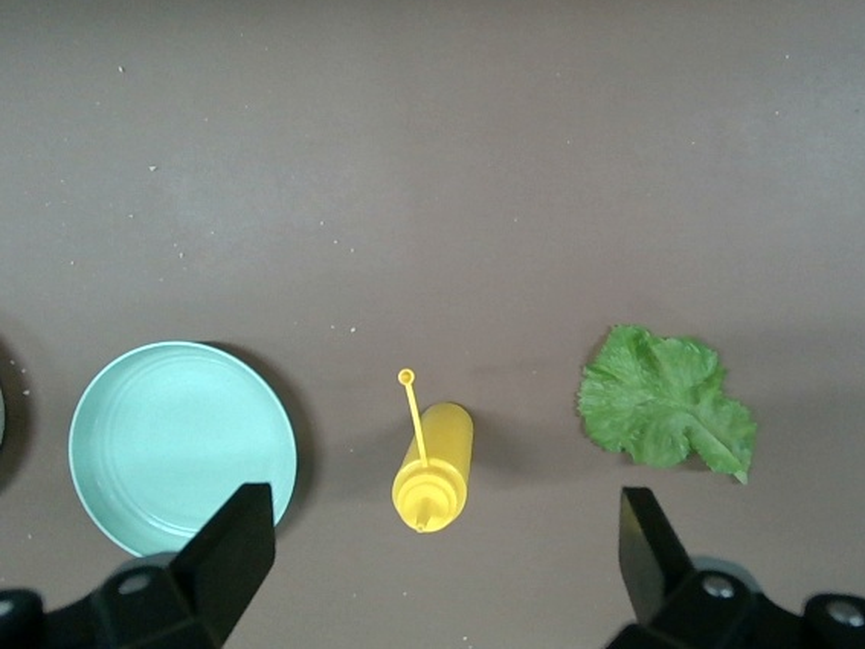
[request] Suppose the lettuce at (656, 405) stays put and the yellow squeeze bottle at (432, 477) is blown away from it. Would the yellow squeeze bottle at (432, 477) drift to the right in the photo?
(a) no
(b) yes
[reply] a
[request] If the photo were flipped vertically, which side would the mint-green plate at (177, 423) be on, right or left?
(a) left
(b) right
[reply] a
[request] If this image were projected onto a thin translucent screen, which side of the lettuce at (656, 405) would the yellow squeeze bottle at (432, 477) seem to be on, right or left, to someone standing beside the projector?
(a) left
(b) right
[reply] a
